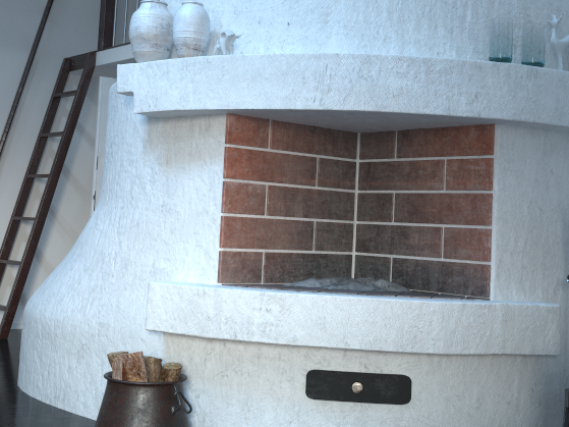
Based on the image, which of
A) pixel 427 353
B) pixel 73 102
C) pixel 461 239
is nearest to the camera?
pixel 427 353

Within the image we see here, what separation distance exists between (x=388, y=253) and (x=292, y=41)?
1.06 metres

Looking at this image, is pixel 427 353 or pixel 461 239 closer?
pixel 427 353

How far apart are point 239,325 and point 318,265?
0.64m

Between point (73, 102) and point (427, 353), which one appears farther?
point (73, 102)

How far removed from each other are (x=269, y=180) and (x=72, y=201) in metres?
4.07

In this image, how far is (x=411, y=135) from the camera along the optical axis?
4.01m

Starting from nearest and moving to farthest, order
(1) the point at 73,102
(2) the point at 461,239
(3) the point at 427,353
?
(3) the point at 427,353
(2) the point at 461,239
(1) the point at 73,102

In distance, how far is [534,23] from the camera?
11.9 ft

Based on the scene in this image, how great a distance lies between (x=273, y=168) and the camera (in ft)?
12.8

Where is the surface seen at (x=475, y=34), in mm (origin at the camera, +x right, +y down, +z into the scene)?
(789, -738, 3685)

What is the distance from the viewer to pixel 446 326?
3.49 m

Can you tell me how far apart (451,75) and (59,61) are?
4.77 meters

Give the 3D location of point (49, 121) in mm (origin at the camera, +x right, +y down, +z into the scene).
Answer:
(-1920, -748, 7325)

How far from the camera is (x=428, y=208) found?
392 cm

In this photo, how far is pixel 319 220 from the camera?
4.10 m

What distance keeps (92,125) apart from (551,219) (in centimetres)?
484

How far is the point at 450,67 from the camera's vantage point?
11.5 feet

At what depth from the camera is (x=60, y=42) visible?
7.48 meters

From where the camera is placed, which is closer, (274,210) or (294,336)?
(294,336)

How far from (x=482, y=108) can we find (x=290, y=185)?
0.93m

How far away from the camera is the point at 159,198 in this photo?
4016 millimetres

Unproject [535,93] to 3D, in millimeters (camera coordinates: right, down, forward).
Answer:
(1003, -479, 3584)
